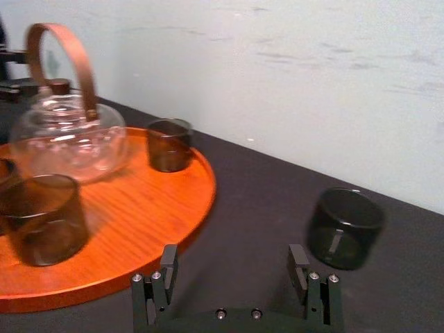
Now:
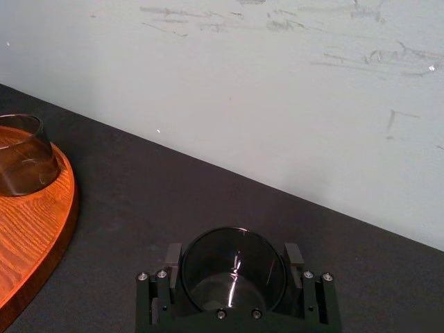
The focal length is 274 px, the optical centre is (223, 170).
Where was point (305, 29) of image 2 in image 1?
[379, 69]
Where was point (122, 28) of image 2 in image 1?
[240, 66]
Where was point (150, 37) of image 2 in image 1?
[261, 72]
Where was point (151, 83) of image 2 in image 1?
[255, 103]
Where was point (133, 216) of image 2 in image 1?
[251, 190]
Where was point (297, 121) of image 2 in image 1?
[368, 130]
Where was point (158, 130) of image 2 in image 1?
[250, 139]
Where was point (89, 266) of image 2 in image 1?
[234, 214]
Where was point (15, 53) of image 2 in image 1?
[142, 82]
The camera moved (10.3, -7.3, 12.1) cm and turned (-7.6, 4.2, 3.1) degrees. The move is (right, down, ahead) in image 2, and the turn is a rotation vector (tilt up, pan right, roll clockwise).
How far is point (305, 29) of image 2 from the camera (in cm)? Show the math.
Match in image 1: (379, 69)
Lens distortion: small
Without the rotation = (379, 69) rotated by (7.6, -4.2, -3.1) degrees = (355, 22)
Disparity in x = 355 - 305 = 50 px
Pixels from centre = 355 - 223 = 132 px
Depth = (focal length * move right - pixels from centre * move ahead) / disparity = (274 * 10.3 - 132 * 12.1) / 50 = (2822.2 - 1597.2) / 50 = 1225 / 50 = 24.5 cm
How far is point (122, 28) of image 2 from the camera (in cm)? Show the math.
Match in image 1: (240, 66)
Lens distortion: small
Without the rotation = (240, 66) rotated by (7.6, -4.2, -3.1) degrees = (213, 22)
Disparity in x = 213 - 122 = 91 px
Pixels from centre = 213 - 223 = -10 px
Depth = (focal length * move right - pixels from centre * move ahead) / disparity = (274 * 10.3 - (-10) * 12.1) / 91 = (2822.2 - (-121)) / 91 = 2943.2 / 91 = 32.3 cm
